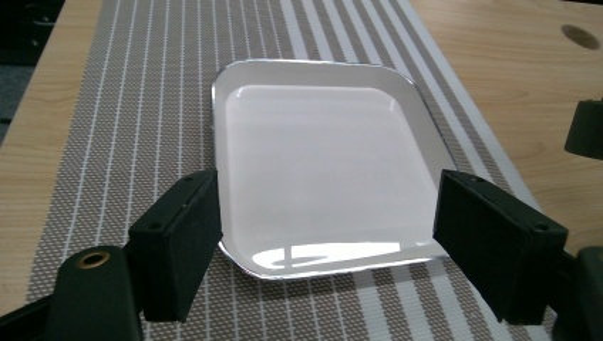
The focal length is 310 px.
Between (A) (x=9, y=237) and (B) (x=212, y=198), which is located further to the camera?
(A) (x=9, y=237)

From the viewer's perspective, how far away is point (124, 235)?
15.4cm

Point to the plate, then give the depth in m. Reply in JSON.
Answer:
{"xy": [320, 155], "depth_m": 0.205}

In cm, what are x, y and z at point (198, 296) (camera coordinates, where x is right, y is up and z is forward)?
(-4.9, -6.0, 14.6)

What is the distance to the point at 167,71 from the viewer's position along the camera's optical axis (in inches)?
8.64

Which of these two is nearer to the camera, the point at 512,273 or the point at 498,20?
the point at 512,273

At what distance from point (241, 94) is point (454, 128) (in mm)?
167

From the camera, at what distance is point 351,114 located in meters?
0.231

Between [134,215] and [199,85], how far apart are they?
0.102 metres

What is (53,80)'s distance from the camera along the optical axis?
0.197 meters

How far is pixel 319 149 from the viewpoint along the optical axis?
0.207 meters

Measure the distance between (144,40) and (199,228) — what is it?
211mm

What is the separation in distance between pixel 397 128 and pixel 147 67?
187 millimetres

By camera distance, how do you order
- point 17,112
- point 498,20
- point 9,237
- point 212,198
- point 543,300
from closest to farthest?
point 543,300 < point 212,198 < point 9,237 < point 17,112 < point 498,20

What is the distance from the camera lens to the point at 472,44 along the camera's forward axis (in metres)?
0.319

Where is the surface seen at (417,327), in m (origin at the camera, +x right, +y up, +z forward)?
(0.059, -0.080, 0.157)

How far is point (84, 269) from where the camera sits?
6.0 cm

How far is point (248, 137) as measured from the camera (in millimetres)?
201
